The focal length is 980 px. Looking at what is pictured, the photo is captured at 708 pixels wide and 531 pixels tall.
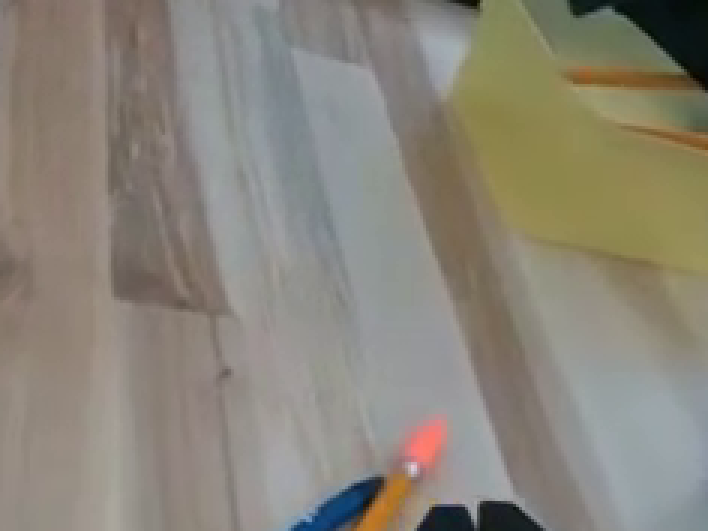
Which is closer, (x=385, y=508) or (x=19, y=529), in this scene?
(x=19, y=529)

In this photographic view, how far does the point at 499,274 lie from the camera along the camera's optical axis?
1.326 ft

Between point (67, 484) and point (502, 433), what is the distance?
0.152m

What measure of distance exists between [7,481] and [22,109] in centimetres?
15.7

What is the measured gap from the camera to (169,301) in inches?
12.26

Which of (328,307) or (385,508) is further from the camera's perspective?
(328,307)

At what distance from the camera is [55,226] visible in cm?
31.4

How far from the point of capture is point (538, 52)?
421mm

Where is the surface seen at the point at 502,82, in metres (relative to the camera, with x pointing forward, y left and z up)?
(0.445, -0.066, 0.080)

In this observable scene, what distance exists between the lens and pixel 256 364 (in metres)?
0.307

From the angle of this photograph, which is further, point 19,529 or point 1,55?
point 1,55

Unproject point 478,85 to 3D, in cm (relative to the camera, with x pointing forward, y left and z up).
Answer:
(46.6, -5.8, 8.3)

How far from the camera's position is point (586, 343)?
395 millimetres

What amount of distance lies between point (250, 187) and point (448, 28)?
0.230 meters

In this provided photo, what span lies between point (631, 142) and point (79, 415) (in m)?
0.250

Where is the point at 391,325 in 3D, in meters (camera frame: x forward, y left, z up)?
(0.351, -0.014, -0.022)

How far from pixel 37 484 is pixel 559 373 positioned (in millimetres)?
207

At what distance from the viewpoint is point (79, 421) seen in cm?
26.3

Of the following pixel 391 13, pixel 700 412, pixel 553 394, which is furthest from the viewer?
pixel 391 13

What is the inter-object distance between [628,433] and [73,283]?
0.209 m

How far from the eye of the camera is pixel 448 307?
1.226ft

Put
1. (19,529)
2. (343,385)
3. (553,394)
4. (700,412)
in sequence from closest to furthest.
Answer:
(19,529), (343,385), (553,394), (700,412)

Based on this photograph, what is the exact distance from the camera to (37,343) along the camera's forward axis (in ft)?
0.908
